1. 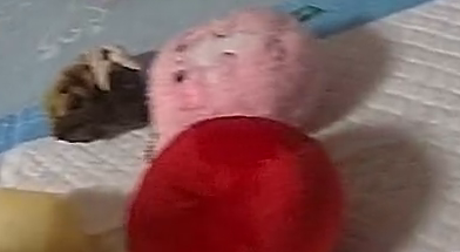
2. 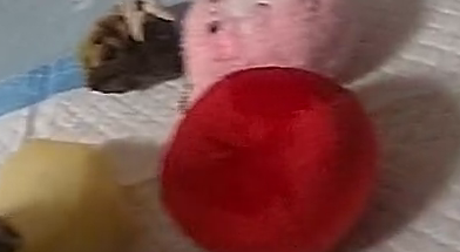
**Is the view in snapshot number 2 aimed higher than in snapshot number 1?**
no

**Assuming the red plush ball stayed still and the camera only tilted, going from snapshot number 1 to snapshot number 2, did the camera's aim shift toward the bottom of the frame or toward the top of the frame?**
toward the bottom of the frame

